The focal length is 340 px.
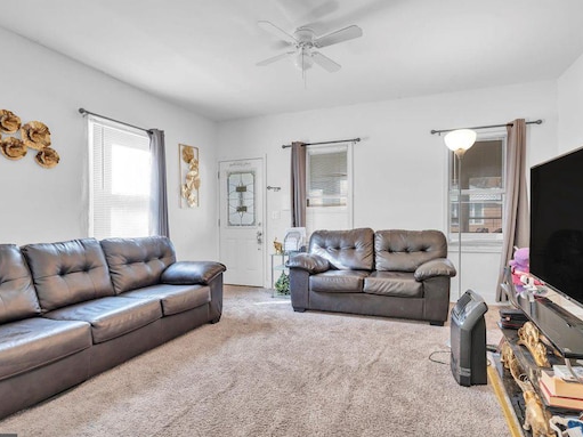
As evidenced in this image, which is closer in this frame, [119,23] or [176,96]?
[119,23]

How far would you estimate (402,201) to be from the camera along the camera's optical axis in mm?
4513

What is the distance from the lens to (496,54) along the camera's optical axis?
10.5 ft

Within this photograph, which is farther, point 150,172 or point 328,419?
point 150,172

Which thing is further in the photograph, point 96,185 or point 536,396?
point 96,185

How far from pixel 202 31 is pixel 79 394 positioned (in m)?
2.77

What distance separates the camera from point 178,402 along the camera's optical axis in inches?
78.7

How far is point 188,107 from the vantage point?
194 inches

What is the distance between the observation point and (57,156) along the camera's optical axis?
327cm

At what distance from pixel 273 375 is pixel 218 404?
17.7 inches

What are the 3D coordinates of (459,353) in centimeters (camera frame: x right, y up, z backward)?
(107, -86, -212)

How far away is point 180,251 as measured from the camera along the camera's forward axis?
15.9ft

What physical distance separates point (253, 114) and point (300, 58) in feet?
8.10

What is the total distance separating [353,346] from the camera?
280cm

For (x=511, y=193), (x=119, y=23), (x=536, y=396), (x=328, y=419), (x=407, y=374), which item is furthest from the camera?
(x=511, y=193)

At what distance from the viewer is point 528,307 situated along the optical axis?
1741 millimetres

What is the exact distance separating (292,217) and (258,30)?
2693 millimetres

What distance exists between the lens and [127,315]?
2.49 metres

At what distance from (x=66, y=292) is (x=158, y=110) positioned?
2684mm

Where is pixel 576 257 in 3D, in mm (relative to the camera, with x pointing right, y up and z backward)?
(1286, -174, -1482)

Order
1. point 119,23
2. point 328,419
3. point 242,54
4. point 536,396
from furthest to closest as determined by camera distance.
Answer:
point 242,54 > point 119,23 > point 328,419 > point 536,396

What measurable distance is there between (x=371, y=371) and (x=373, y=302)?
125cm

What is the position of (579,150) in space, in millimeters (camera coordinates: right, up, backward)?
(1327, 316, -1515)
